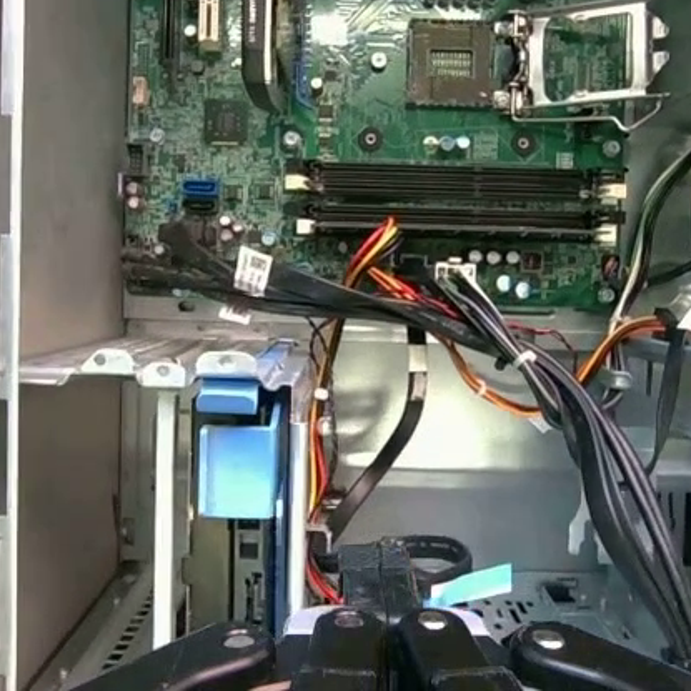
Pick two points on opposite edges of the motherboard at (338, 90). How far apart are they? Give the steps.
Physical span: about 20.0 cm
Edges: (131, 82), (549, 99)
Apparent span = sqrt((549 - 131)^2 + (99 - 82)^2) = 418 px
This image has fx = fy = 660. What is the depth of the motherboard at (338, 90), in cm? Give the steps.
Distance = focal length * physical span / apparent span = 660 * 20.0 / 418 = 31.6 cm
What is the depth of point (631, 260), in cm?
32.4
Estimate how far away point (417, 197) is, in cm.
31.7
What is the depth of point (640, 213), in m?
0.323
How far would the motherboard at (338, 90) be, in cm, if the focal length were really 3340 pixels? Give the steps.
Distance = focal length * physical span / apparent span = 3340 * 20.0 / 418 = 159.8 cm
